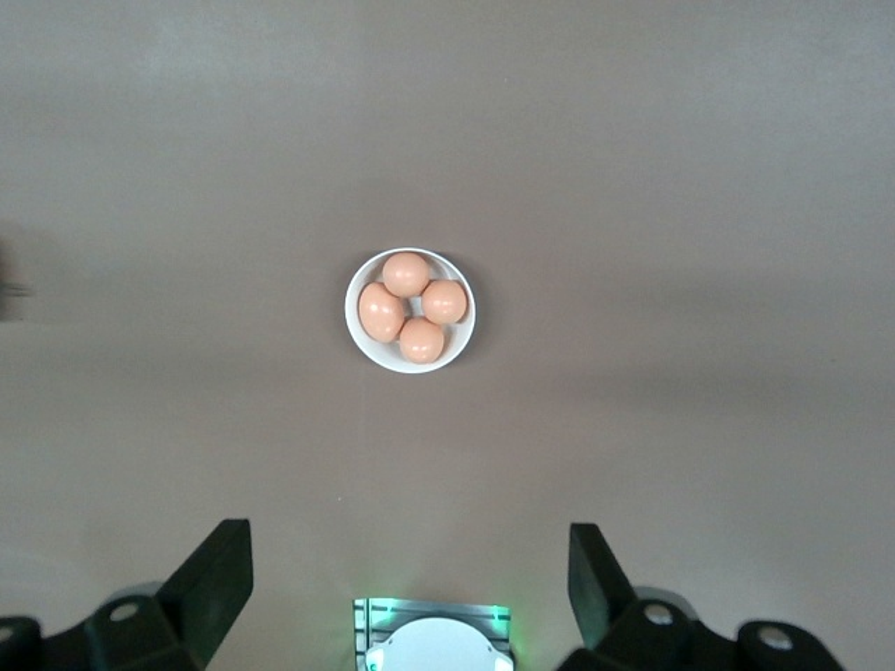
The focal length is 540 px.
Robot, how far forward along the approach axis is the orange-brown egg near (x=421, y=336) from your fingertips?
Approx. 34 centimetres

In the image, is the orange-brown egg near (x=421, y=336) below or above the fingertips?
Above

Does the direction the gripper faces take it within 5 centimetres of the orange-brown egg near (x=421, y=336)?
Yes

